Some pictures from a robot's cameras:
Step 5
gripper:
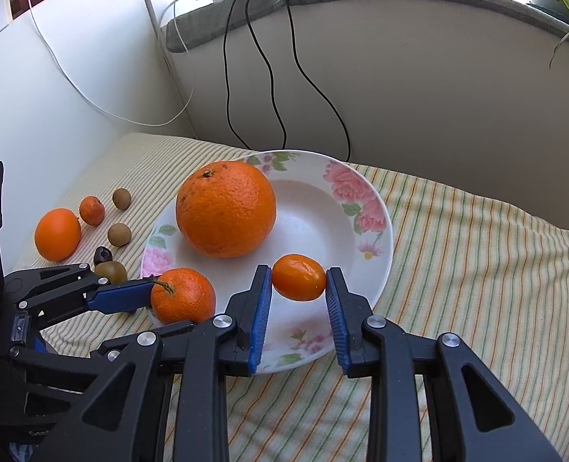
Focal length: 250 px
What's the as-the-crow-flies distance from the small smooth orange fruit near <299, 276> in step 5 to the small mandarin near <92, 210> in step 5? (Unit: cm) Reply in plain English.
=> The straight-line distance between the small smooth orange fruit near <299, 276> in step 5 and the small mandarin near <92, 210> in step 5 is 28.9 centimetres.
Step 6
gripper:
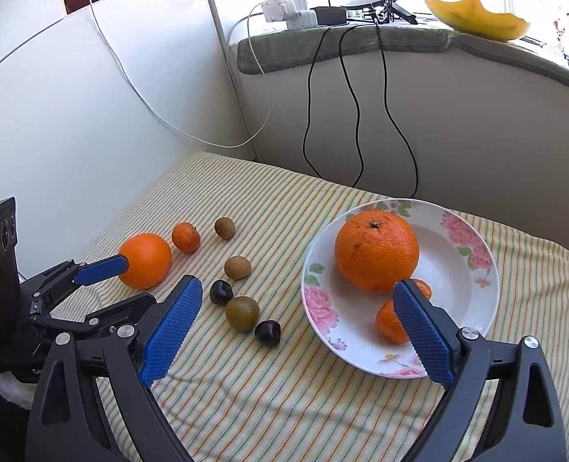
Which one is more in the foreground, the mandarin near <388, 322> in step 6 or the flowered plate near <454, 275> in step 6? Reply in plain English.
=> Of the mandarin near <388, 322> in step 6 and the flowered plate near <454, 275> in step 6, the one in front from the camera's view is the mandarin.
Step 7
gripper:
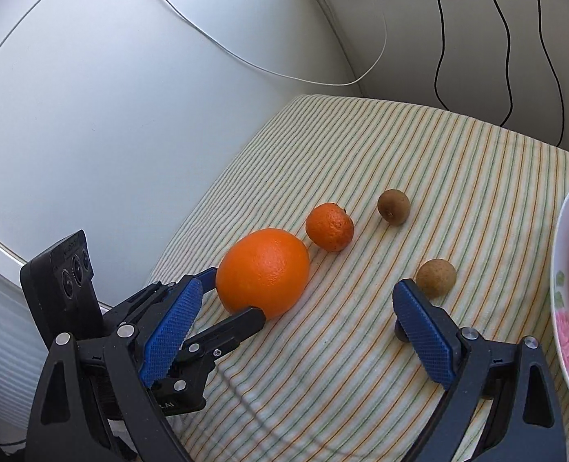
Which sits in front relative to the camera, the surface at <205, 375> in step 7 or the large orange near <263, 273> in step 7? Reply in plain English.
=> In the depth comparison of the surface at <205, 375> in step 7 and the large orange near <263, 273> in step 7, the closer one is the surface at <205, 375> in step 7.
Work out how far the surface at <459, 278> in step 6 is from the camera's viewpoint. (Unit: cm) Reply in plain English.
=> The range from the camera to the surface at <459, 278> in step 6 is 18.9 centimetres.
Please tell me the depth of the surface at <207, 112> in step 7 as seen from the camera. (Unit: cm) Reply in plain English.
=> Judging by eye, the surface at <207, 112> in step 7 is 30.4 centimetres from the camera.
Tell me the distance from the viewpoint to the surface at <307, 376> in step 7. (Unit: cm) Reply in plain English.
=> Measured from the camera, the surface at <307, 376> in step 7 is 16.0 centimetres away.
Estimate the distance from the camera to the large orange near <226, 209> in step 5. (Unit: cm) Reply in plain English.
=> The photo places the large orange near <226, 209> in step 5 at a depth of 14.9 centimetres.
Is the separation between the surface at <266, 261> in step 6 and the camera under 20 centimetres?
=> nope
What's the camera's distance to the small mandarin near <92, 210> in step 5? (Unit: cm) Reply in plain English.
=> The small mandarin near <92, 210> in step 5 sits 24.9 centimetres from the camera.
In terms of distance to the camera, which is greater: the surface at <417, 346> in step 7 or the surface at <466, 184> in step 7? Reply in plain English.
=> Measured from the camera, the farther of the surface at <417, 346> in step 7 and the surface at <466, 184> in step 7 is the surface at <466, 184> in step 7.
